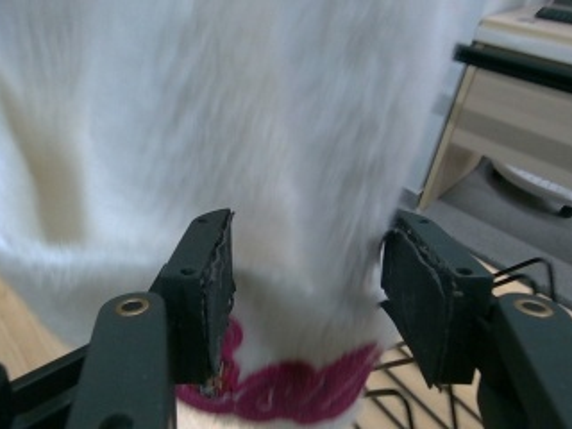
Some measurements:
Estimate how far from the lens point [97, 170] is. In meters, please.
0.13m

Estimate how far from the lens point [463, 236] is. In meters, please.
1.52m

Estimate how far from the lens point [529, 18] is. In meters, please.
1.24m

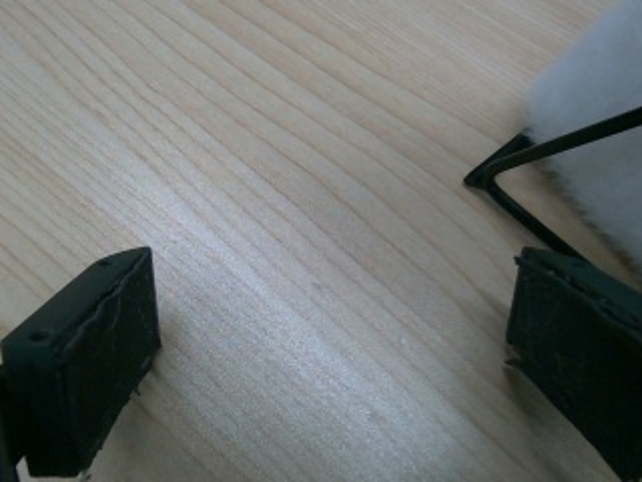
Estimate how far from the lens point [606, 286] is. In meters, please.
0.07m

Estimate how far from the lens point [410, 438] is. In meters, please.
0.09m

Estimate how far from the lens point [43, 35] is. In meters, please.
0.15m

